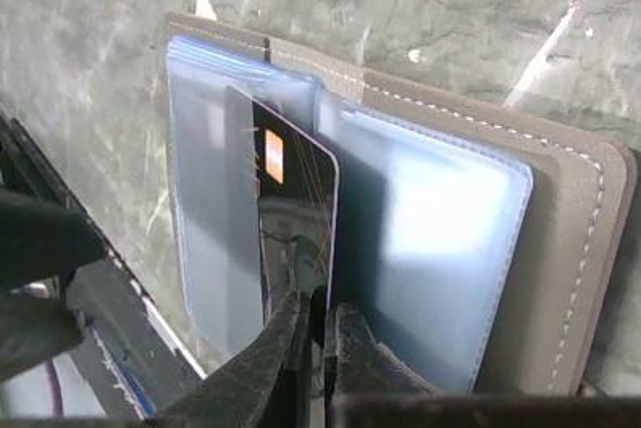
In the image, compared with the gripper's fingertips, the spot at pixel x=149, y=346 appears lower.
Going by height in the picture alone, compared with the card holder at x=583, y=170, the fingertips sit lower.
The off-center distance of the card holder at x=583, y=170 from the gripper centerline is 1.6 in to the right.
